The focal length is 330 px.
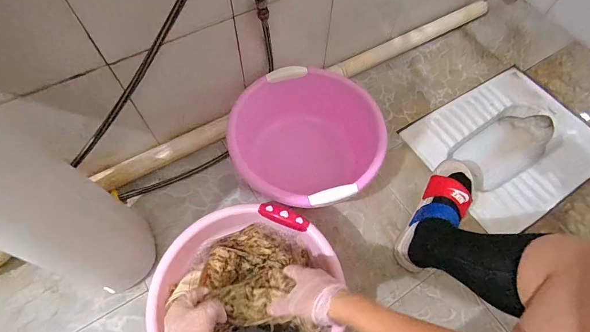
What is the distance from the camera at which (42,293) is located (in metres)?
0.693

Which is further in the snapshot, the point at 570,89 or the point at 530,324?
the point at 570,89

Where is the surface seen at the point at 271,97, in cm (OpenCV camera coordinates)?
(-5.7, -16.6, 79.7)

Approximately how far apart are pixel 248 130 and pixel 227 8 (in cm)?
28.2

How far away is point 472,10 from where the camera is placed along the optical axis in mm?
1067

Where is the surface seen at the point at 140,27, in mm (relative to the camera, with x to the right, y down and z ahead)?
(-276, -248, 591)

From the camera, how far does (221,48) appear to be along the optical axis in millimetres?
704

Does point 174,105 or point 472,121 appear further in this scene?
point 472,121

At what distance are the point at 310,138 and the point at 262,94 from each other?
0.160 meters

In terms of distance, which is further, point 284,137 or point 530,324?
point 284,137

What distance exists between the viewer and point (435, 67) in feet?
3.264

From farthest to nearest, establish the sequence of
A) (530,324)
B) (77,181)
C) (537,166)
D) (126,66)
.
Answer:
1. (537,166)
2. (77,181)
3. (126,66)
4. (530,324)

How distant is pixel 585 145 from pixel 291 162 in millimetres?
778

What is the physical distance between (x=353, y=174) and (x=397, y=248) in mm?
195

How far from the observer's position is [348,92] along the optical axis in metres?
0.750

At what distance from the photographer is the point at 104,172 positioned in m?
0.752

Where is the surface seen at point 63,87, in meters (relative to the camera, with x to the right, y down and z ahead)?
(-0.405, -0.138, 0.579)

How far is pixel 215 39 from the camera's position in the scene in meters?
0.679

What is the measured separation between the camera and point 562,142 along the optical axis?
0.876 meters

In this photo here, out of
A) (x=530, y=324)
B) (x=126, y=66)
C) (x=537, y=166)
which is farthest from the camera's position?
(x=537, y=166)

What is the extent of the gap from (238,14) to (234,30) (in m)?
0.041

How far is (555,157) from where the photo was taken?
862mm

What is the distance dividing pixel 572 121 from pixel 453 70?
343 mm
